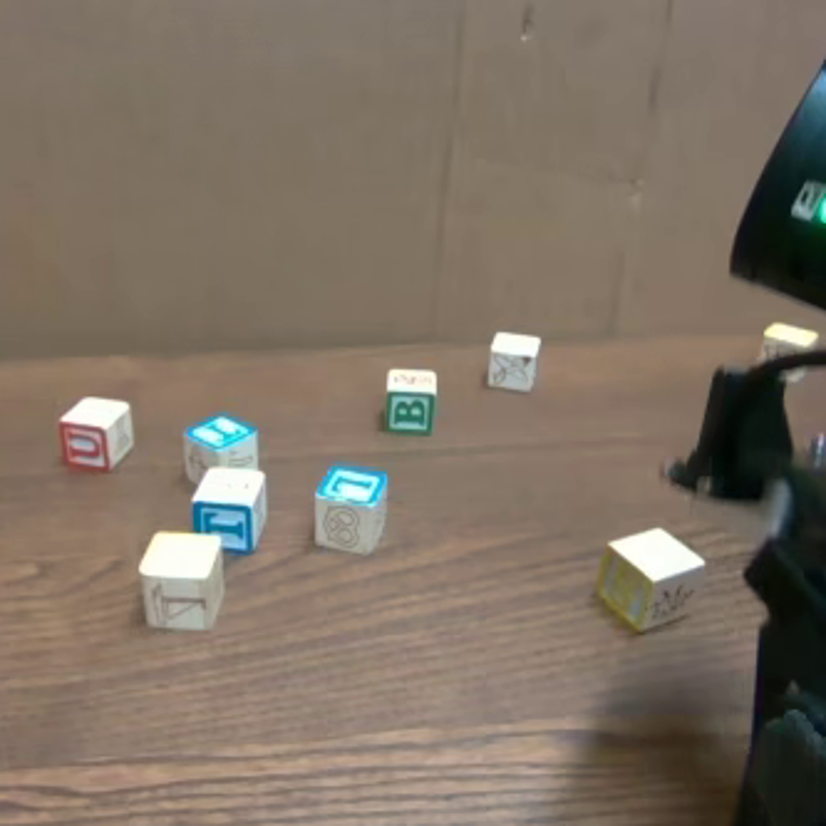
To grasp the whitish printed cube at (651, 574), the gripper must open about 4.3 cm.
